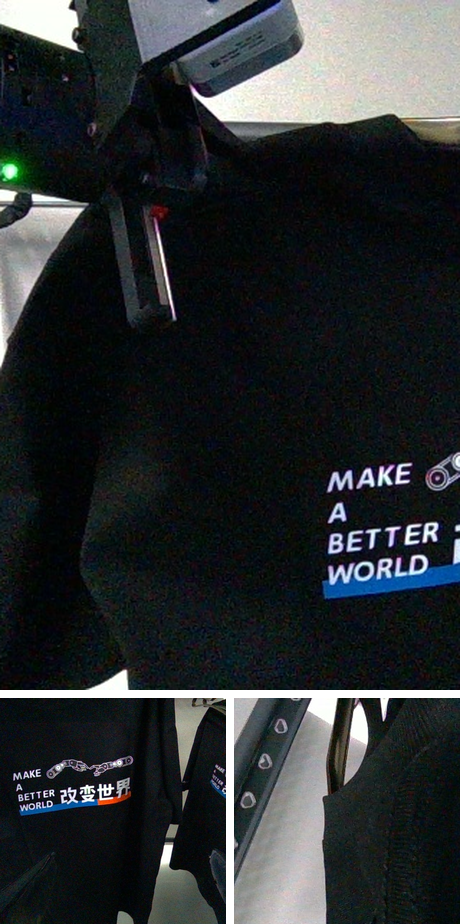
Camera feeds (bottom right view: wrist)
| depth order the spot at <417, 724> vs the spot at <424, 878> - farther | The spot at <417, 724> |
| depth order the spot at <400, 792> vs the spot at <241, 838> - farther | The spot at <241, 838> |
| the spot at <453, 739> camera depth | 8 cm |
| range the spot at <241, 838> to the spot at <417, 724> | 32 cm |
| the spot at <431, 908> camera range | 7 cm |
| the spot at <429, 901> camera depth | 7 cm |
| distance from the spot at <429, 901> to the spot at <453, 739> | 4 cm |
